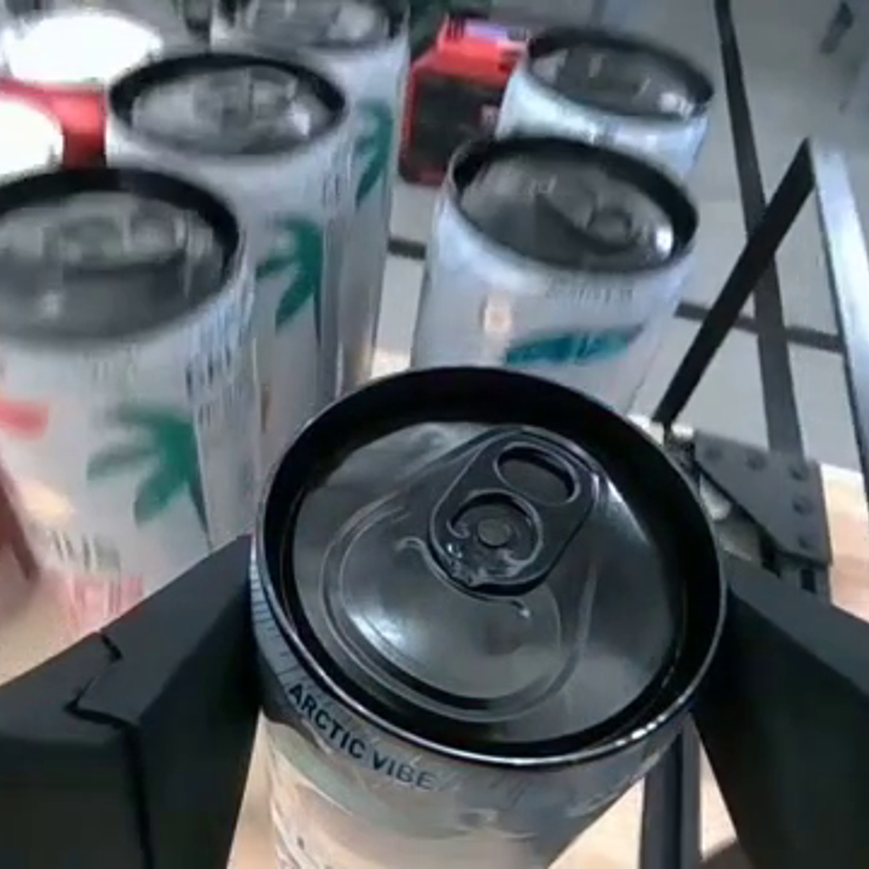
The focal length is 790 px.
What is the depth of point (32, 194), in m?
0.159
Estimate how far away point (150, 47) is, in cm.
27.1
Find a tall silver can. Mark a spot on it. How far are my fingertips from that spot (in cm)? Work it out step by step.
Where the fingertips would meet: at (476, 570), depth ≈ 10.9 cm
Tall silver can: at (614, 92), depth ≈ 20.8 cm
Forward = object depth − fingertip depth = 20.8 − 10.9 = 9.9 cm
Right of the fingertips ≈ 4.6 cm
Down from the fingertips ≈ -11.0 cm
Total distance = √(forward² + right² + down²) = √(9.9² + 4.6² + (-11.0)²) = 15.5 cm
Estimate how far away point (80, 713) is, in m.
0.060
